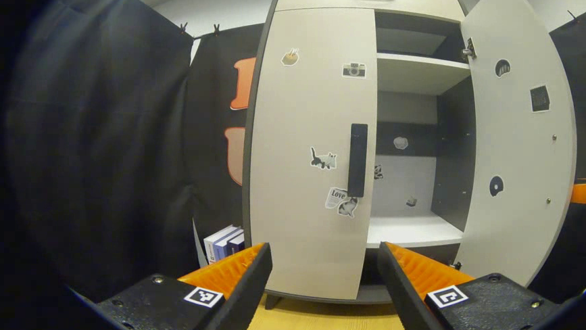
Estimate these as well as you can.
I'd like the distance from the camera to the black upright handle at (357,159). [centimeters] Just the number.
37.2

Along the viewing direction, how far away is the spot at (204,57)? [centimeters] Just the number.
109.5

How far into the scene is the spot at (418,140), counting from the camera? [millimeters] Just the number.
631

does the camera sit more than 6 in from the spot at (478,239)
yes

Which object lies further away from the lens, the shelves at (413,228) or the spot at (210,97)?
spot at (210,97)

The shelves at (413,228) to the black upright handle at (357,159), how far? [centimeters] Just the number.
29.7

